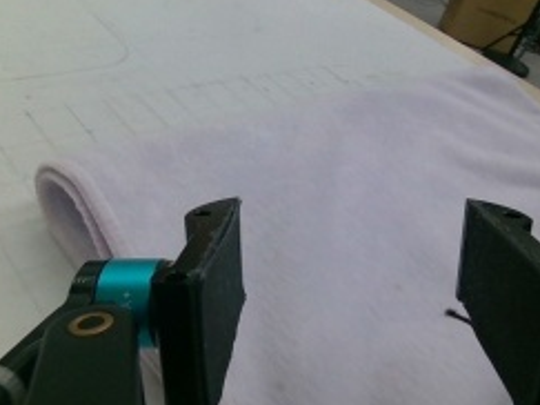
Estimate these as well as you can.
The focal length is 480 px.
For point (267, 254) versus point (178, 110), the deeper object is point (178, 110).
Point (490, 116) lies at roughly 346 millimeters from the camera.
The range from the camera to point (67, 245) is 186 millimeters.
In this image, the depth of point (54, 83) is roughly 272 millimeters.
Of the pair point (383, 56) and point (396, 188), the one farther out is point (383, 56).
